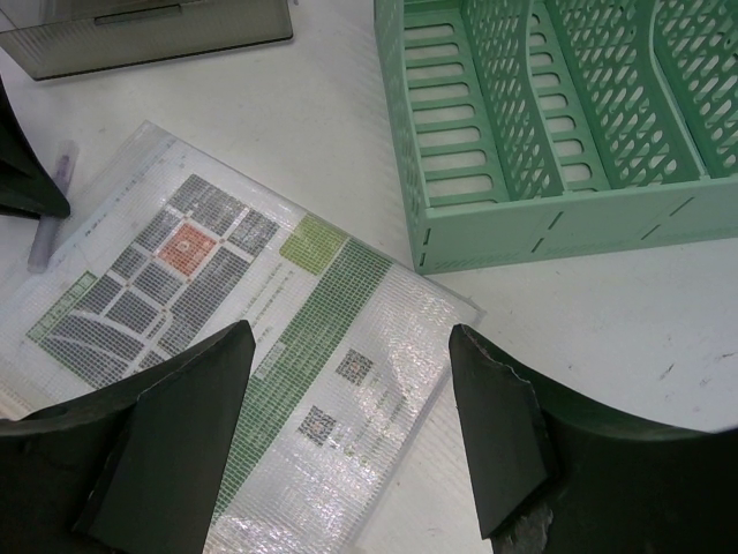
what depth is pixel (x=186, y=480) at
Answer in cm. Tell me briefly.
I'd estimate 9.8 cm.
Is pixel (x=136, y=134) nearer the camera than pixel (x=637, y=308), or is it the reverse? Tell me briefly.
Pixel (x=637, y=308), by the look of it.
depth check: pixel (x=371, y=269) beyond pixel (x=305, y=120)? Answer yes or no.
no
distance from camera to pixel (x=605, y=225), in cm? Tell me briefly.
That's 28.8 cm.
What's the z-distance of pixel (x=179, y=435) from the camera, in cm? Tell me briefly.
Estimated at 9.4 cm.
